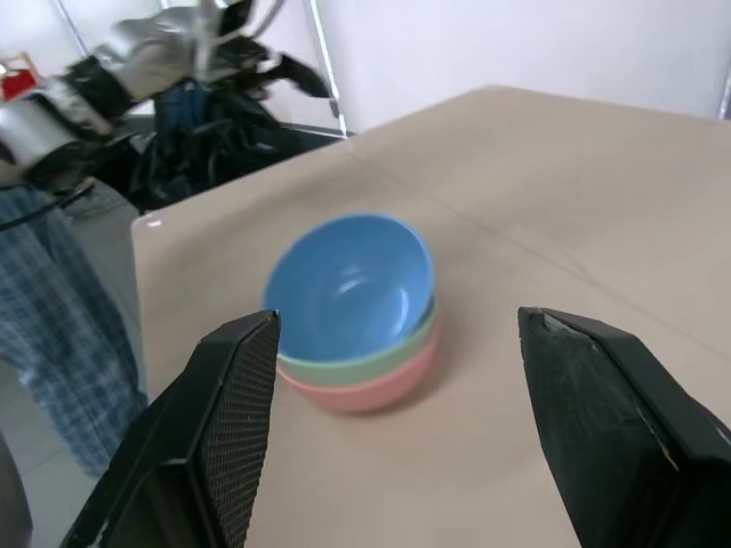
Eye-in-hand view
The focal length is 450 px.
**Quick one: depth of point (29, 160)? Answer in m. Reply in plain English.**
From the lens, point (29, 160) is about 0.379 m away.

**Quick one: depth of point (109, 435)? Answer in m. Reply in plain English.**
From the lens, point (109, 435) is about 0.897 m away.

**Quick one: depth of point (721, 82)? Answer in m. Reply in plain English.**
From the lens, point (721, 82) is about 0.716 m away.

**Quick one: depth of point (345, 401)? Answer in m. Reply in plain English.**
From the lens, point (345, 401) is about 0.304 m away.

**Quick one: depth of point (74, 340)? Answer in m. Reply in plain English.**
From the lens, point (74, 340) is about 0.826 m away.

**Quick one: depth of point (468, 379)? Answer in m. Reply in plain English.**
From the lens, point (468, 379) is about 0.340 m away.

